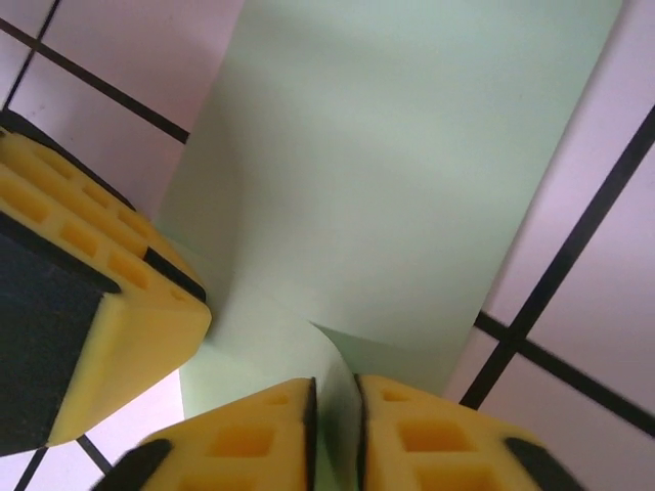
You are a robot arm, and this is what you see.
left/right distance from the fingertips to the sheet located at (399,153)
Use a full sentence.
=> The lateral shift required before the jaws line up with the sheet located at (399,153) is 16 millimeters to the right.
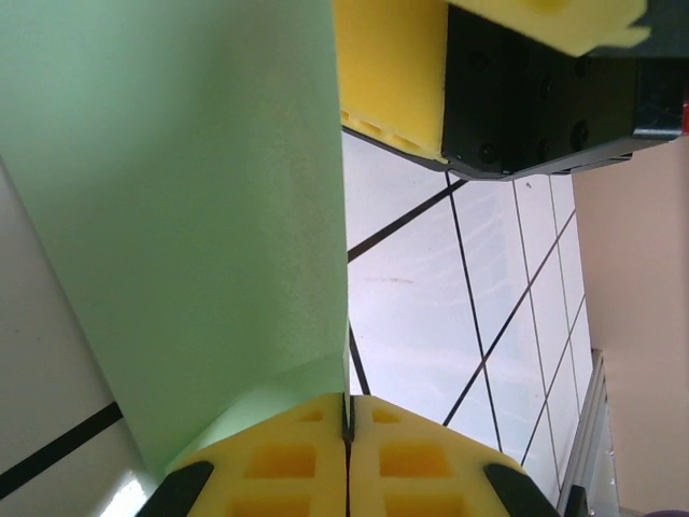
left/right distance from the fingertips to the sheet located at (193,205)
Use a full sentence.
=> The lateral shift required before the jaws line up with the sheet located at (193,205) is 36 millimeters to the left.
